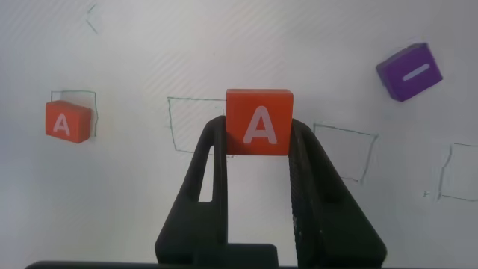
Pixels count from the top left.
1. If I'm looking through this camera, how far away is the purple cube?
16.6 cm
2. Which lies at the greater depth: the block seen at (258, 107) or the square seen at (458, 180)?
the square
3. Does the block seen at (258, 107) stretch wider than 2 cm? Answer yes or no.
yes
